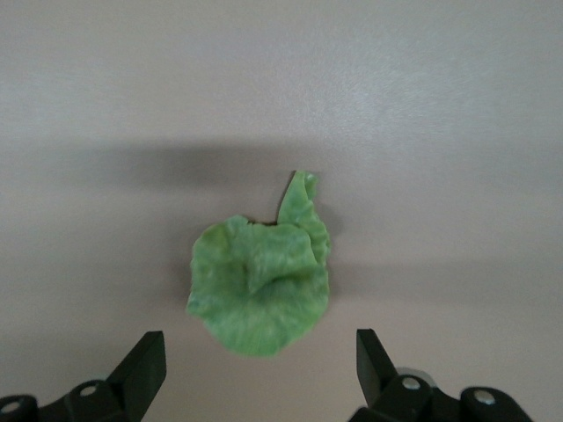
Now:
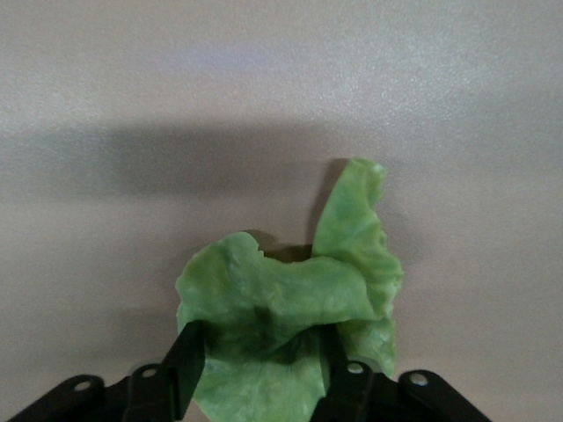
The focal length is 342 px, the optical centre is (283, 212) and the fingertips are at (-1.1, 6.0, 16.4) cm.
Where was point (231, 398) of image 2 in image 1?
[222, 318]
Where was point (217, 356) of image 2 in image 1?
[217, 293]
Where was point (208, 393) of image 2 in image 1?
[209, 316]
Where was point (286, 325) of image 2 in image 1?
[262, 273]
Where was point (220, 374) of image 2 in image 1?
[217, 304]
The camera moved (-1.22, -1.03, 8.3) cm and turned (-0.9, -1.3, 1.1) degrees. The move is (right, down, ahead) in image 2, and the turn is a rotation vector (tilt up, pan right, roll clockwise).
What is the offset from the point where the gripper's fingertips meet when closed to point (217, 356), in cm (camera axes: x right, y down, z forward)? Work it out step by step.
Same point in image 1: (217, 293)
Lens distortion: small
With the camera's turn undone = (217, 293) rotated by (0.9, 1.3, -1.1) degrees = (227, 288)
Parallax in y = 288 - 356 = -68 px
Pixels from centre = 288 - 212 = 76 px
Depth = (focal length * move down - pixels from centre * move ahead) / parallax = (342 * (-1.03) - 76 * 8.3) / (-68) = (-352.26 - 630.8) / (-68) = -983.06 / (-68) = 14.5 cm
Right of the camera = (x - centre x) * depth / focal length = (217 - 283) * 14.5 / 342 = -2.8 cm
Down from the camera = (y - centre y) * depth / focal length = (356 - 212) * 14.5 / 342 = 6.1 cm
From the fingertips = (right, down, depth) - fingertips = (-2.8, 6.1, 14.5) - (-1.1, 6.0, 16.4) = (-1.7, 0.1, -1.9) cm
Is that point where the fingertips would close? yes
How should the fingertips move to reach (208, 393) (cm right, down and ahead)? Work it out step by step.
Same point in image 1: (209, 316)
Lens distortion: small
With the camera's turn undone = (209, 316) rotated by (0.9, 1.3, -1.1) degrees = (219, 311)
Parallax in y = 311 - 393 = -82 px
Pixels from centre = 311 - 212 = 99 px
Depth = (focal length * move down - pixels from centre * move ahead) / parallax = (342 * (-1.03) - 99 * 8.3) / (-82) = (-352.26 - 821.7) / (-82) = -1173.96 / (-82) = 14.3 cm
Right of the camera = (x - centre x) * depth / focal length = (208 - 283) * 14.3 / 342 = -3.1 cm
Down from the camera = (y - centre y) * depth / focal length = (393 - 212) * 14.3 / 342 = 7.6 cm
From the fingertips = (right, down, depth) - fingertips = (-3.1, 7.6, 14.3) - (-1.1, 6.0, 16.4) = (-2.0, 1.6, -2.1) cm
Is that point where the fingertips would close? maybe
